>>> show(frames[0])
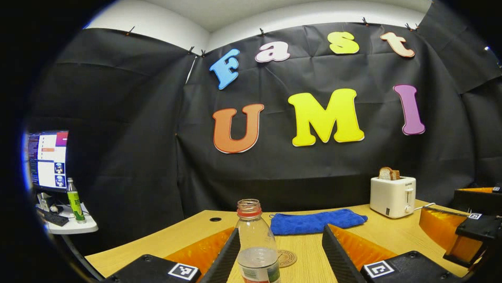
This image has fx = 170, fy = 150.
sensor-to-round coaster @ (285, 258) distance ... 0.29m
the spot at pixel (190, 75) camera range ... 1.11m
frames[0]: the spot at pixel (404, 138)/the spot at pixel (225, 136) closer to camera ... the spot at pixel (404, 138)
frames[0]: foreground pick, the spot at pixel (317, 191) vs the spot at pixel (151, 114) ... the spot at pixel (317, 191)
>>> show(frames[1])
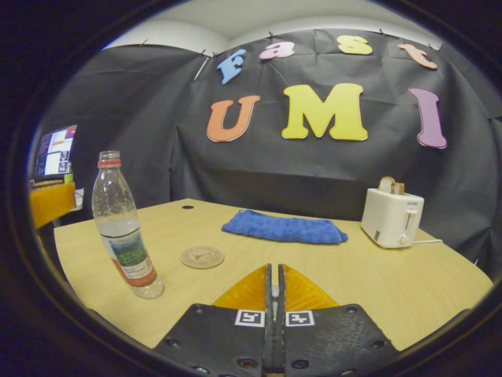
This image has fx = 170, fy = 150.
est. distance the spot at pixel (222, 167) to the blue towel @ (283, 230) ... 0.52m
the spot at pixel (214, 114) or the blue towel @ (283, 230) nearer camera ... the blue towel @ (283, 230)
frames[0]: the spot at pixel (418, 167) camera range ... 0.49m
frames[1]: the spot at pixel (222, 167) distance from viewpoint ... 0.83m
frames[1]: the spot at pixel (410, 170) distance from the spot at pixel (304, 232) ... 0.48m
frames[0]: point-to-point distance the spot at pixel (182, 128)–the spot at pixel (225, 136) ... 0.33m
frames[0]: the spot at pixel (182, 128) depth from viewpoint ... 0.99m
